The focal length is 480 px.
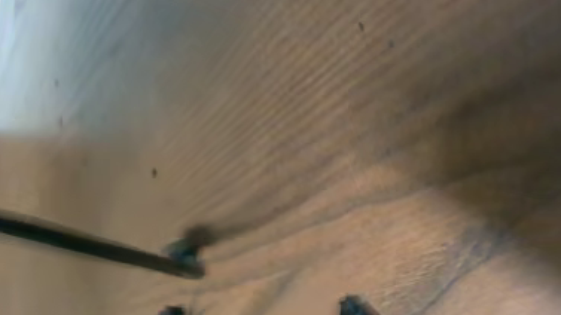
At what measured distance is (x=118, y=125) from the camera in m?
0.320

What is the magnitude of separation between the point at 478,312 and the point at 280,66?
0.110 meters

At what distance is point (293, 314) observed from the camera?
0.607ft

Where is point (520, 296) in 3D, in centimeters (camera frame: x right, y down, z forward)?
(5.9, 3.4, 12.1)

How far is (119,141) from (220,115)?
126mm

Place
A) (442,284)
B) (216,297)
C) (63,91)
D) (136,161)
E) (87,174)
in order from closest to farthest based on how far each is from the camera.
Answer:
(442,284)
(216,297)
(136,161)
(87,174)
(63,91)

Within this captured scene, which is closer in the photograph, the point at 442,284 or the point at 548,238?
the point at 548,238

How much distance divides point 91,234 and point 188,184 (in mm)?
164

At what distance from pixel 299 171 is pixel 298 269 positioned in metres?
0.037

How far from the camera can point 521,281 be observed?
0.121 m

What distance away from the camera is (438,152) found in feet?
0.453

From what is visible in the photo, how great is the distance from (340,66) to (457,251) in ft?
0.232

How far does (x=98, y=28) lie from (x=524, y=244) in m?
0.317

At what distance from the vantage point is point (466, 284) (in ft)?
0.433

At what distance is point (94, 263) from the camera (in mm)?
365

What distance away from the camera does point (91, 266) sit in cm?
37.2

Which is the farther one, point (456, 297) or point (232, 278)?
point (232, 278)

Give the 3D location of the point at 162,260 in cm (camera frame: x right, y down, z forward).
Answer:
(-6.7, 5.9, 27.0)

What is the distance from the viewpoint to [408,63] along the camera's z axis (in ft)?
0.475

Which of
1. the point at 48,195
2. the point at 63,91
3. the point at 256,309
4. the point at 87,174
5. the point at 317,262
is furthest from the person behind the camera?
the point at 48,195

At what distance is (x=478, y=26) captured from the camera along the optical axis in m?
0.129

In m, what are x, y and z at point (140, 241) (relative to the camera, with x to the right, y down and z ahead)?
(-0.087, 0.052, 0.295)

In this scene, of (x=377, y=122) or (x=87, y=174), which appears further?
(x=87, y=174)
